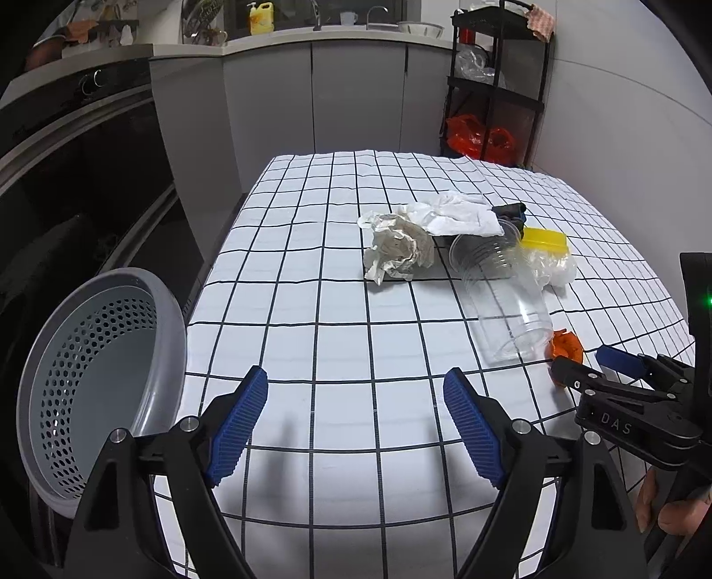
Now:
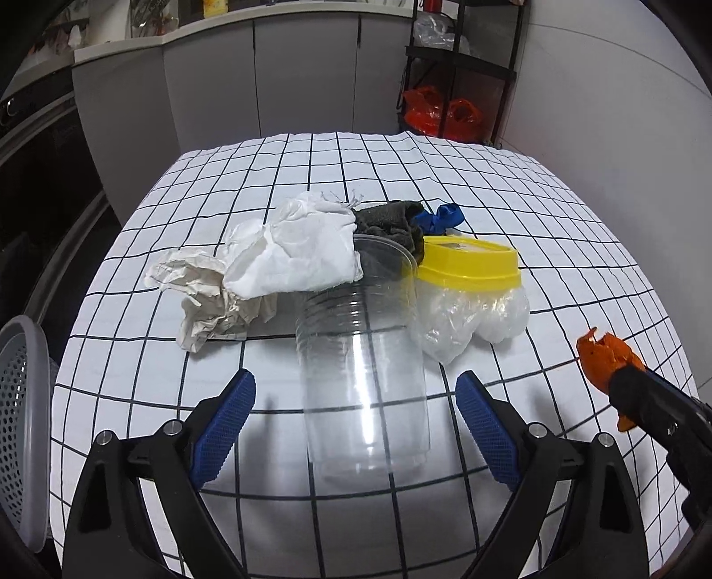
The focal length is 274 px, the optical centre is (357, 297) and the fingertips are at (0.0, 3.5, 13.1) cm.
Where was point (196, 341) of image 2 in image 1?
[383, 275]
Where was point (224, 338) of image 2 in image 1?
[398, 277]
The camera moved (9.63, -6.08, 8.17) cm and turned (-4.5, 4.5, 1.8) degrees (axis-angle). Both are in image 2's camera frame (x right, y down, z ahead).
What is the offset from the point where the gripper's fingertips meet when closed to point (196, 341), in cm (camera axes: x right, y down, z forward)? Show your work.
Same point in image 1: (383, 275)
Lens distortion: too large to triangulate
Depth by eye: about 13.8 cm
Right of the camera: about -9.4 cm
Down from the camera: about 2.5 cm
From the fingertips = (right, down, depth) - fingertips = (-9.4, 2.5, 13.8) - (0.0, 3.5, 13.1) = (-9.4, -1.0, 0.7) cm
Between the fingers? no
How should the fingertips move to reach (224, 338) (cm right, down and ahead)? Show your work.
Same point in image 1: (398, 277)
Lens distortion: too large to triangulate
Depth by eye: about 14.8 cm
Right of the camera: about -7.9 cm
Down from the camera: about 2.4 cm
From the fingertips = (right, down, depth) - fingertips = (-7.9, 2.4, 14.8) - (0.0, 3.5, 13.1) = (-7.9, -1.1, 1.7) cm
Between the fingers? no
